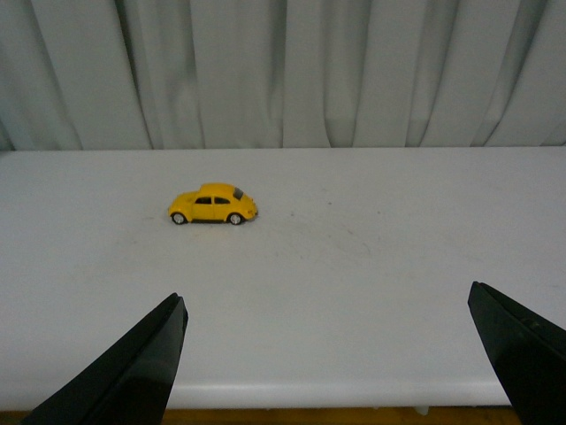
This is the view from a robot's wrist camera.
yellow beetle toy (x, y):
x=213, y=206
